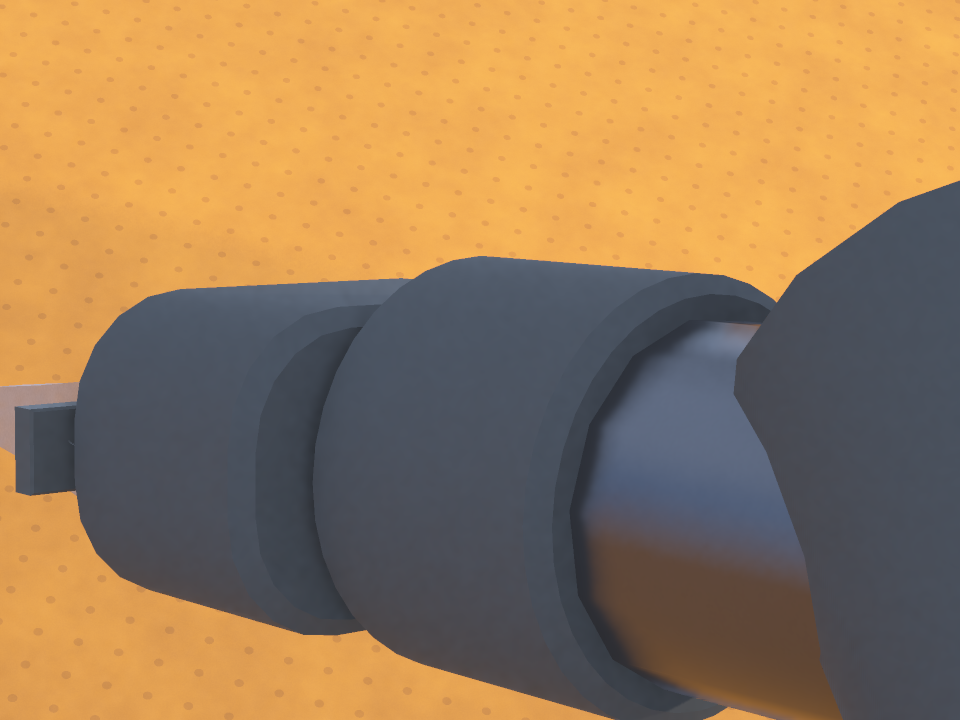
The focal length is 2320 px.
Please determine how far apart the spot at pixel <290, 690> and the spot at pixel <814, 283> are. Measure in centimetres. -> 127.7 centimetres.
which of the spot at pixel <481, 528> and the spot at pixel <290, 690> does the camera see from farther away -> The spot at pixel <290, 690>.
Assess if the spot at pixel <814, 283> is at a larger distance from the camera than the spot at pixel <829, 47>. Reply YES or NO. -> NO.
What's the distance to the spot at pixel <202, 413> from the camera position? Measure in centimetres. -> 37.6 centimetres.
